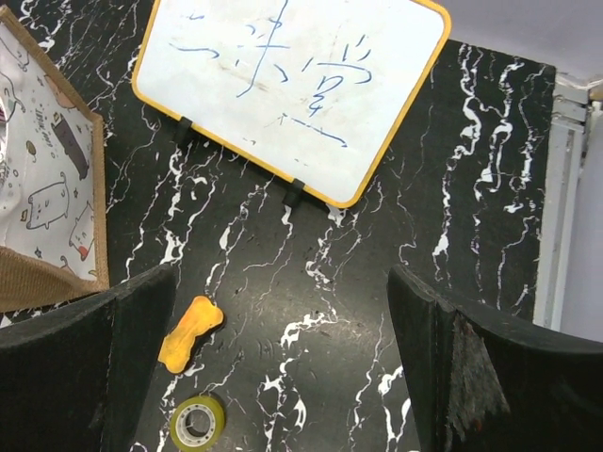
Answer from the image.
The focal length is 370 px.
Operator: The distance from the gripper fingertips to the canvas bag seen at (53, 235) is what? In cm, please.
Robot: Around 27.6 cm to the canvas bag seen at (53, 235).
